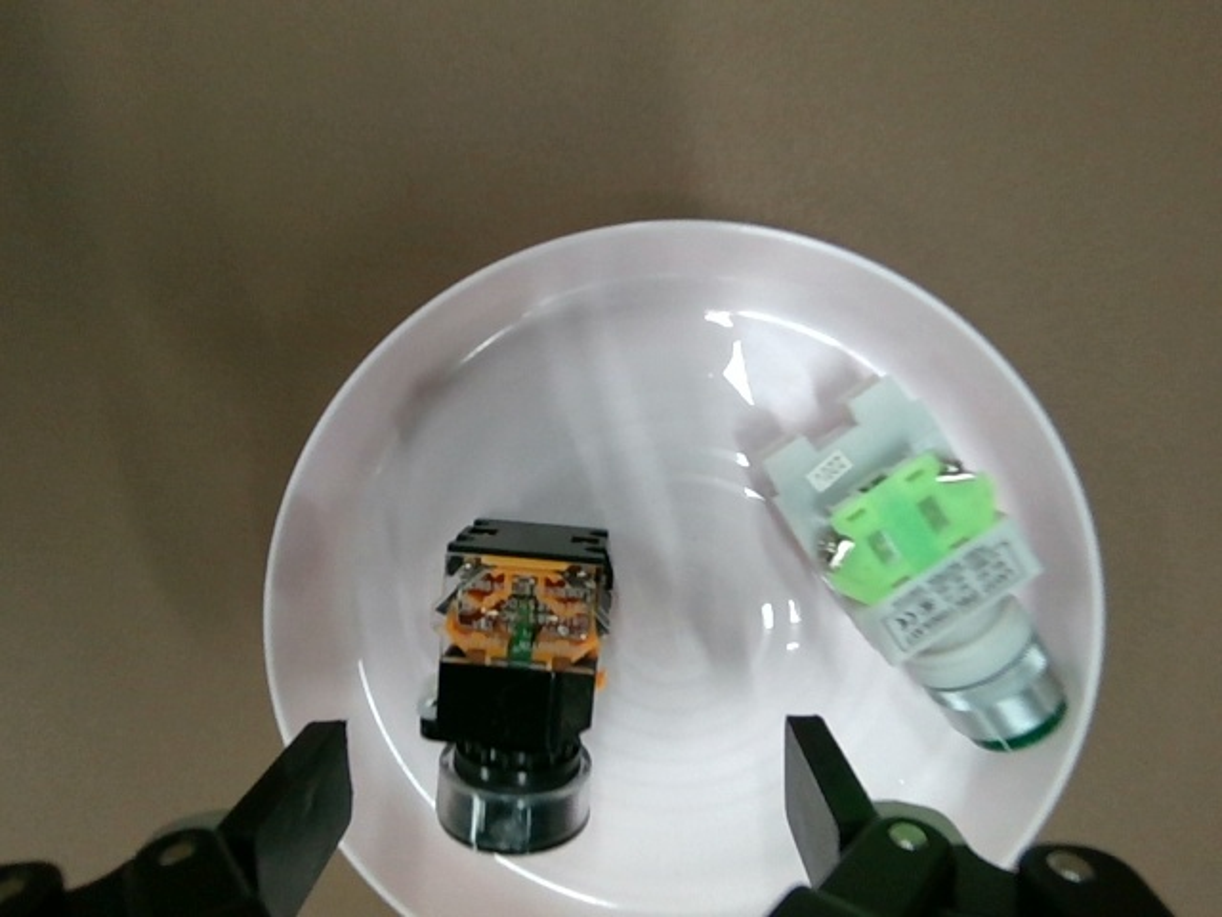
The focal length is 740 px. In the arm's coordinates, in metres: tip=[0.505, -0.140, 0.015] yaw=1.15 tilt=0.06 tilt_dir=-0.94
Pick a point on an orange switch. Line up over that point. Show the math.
Orange switch: at (516, 669)
Spot straight below the gripper: (566, 730)
Gap right in the picture ≈ -0.009 m
Gap up in the picture ≈ 0.020 m
Picture right, in the arm's axes = (cos(yaw), sin(yaw)) = (cos(1.15), sin(1.15)) = (0.408, 0.913)
Picture up, in the arm's axes = (-sin(yaw), cos(yaw)) = (-0.913, 0.408)
Move = gap right * picture right + gap up * picture up = -0.009 * (0.408, 0.913) + 0.020 * (-0.913, 0.408) = (-0.022, 0.000) m
Target = tip + move = (0.505, -0.140) + (-0.022, 0.000) = (0.483, -0.140) m
Length of the move = sqrt((-0.022)^2 + 0.000^2) = 0.022 m
Lined up before moving (within 0.02 m)? 0.022 >= 0.02, so no
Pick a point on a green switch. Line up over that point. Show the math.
Green switch: at (917, 554)
Spot straight below the gripper: (566, 730)
Gap right in the picture ≈ 0.070 m
Gap up in the picture ≈ 0.044 m
Picture right, in the arm's axes = (cos(yaw), sin(yaw)) = (cos(1.15), sin(1.15)) = (0.408, 0.913)
Picture up, in the arm's axes = (-sin(yaw), cos(yaw)) = (-0.913, 0.408)
Move = gap right * picture right + gap up * picture up = 0.070 * (0.408, 0.913) + 0.044 * (-0.913, 0.408) = (-0.012, 0.082) m
Target = tip + move = (0.505, -0.140) + (-0.012, 0.082) = (0.493, -0.058) m
Length of the move = sqrt((-0.012)^2 + 0.082^2) = 0.083 m
Lined up before moving (within 0.02 m)? 0.083 >= 0.02, so no
